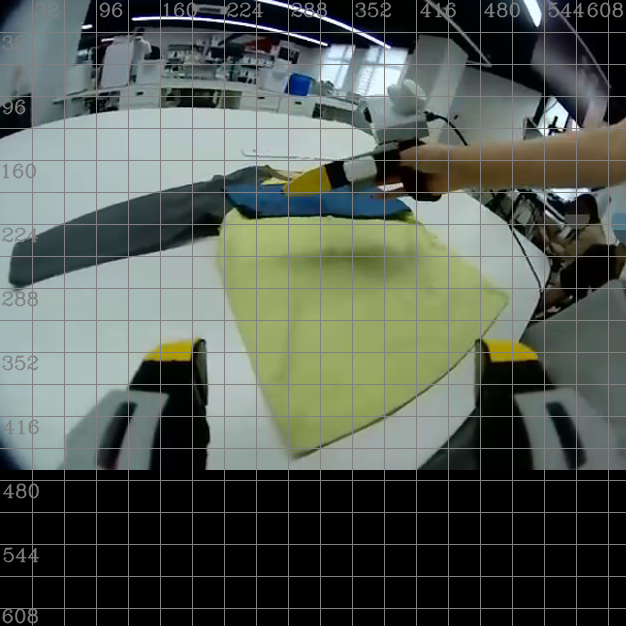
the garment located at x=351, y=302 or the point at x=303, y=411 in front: the point at x=303, y=411
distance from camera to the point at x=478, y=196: 226.8 centimeters
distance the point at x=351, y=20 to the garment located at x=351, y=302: 609.7 centimeters
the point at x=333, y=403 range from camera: 16.0 centimeters
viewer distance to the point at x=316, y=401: 15.8 centimeters
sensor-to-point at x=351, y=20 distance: 403.7 centimeters
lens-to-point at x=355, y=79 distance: 551.9 centimeters
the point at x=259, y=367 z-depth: 17.4 centimeters
